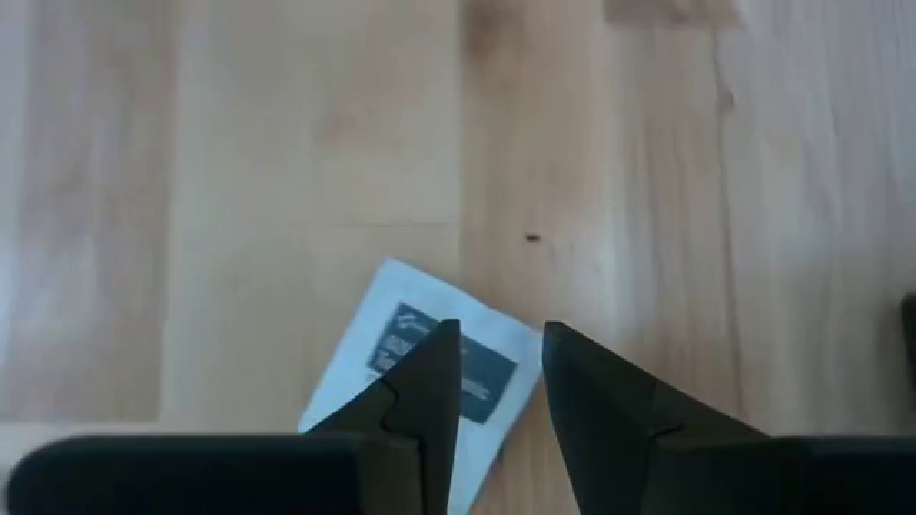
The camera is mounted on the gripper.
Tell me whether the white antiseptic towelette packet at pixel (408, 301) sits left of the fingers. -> yes
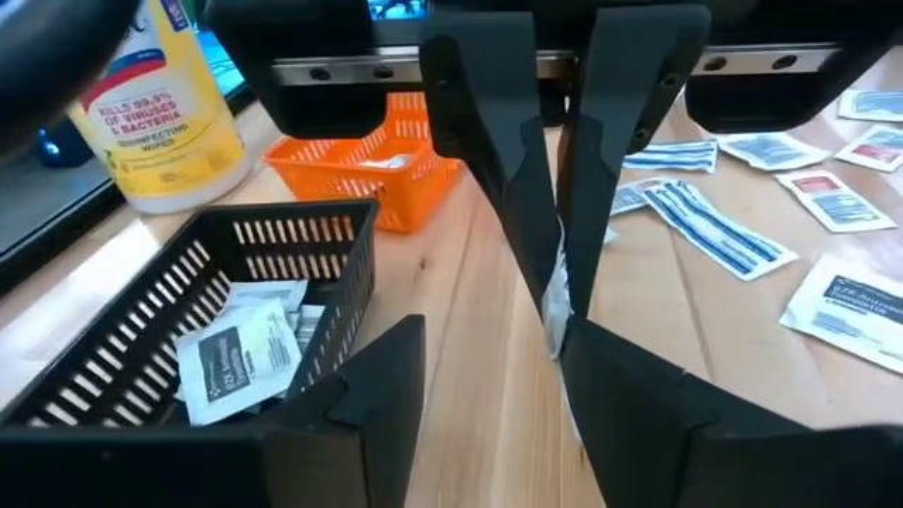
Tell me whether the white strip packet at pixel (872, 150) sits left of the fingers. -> no
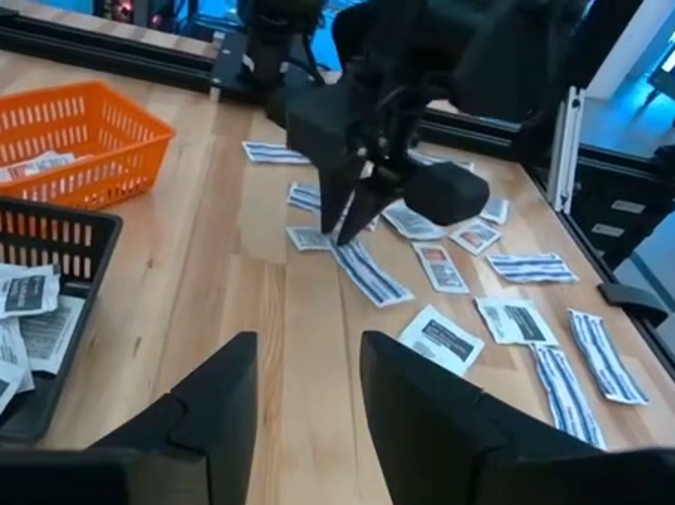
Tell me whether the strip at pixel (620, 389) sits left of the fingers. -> no
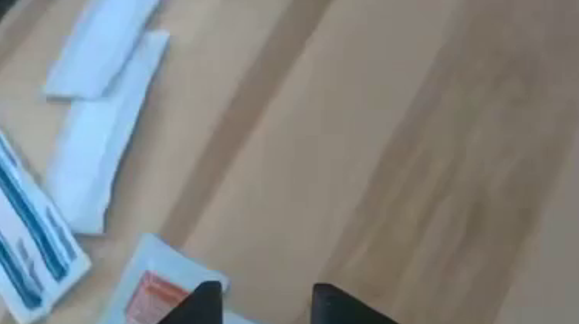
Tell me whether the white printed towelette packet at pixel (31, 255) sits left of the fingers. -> yes
